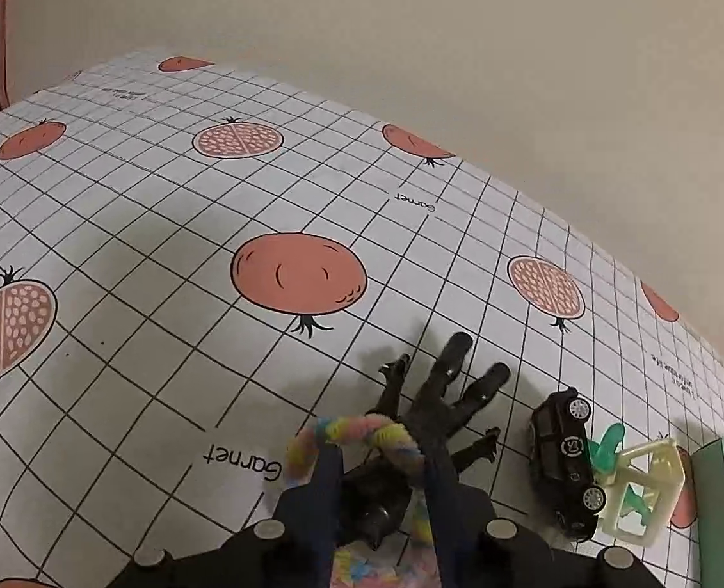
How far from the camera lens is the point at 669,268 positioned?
33.4 centimetres

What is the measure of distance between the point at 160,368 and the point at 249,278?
0.210ft

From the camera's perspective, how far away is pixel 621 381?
0.733ft

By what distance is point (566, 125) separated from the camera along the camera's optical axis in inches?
12.94

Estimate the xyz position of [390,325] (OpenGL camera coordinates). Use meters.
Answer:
(0.014, -0.016, -0.197)

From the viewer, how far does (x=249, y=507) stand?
0.402 ft

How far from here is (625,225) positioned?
1.113 feet

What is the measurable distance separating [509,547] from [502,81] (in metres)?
0.39

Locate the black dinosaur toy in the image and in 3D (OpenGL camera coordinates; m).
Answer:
[420, 422], at (0.022, -0.048, -0.142)

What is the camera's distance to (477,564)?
2.46 inches

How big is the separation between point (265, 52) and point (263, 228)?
0.944 ft

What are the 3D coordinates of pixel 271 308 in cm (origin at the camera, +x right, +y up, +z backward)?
(-4.3, -0.6, -18.3)

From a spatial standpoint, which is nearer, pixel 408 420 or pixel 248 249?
pixel 408 420

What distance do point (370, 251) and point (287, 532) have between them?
17.7 cm

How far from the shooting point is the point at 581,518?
12.1 cm

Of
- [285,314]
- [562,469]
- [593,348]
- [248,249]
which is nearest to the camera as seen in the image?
[562,469]

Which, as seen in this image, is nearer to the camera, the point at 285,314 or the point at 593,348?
the point at 285,314

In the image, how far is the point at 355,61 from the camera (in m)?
0.36
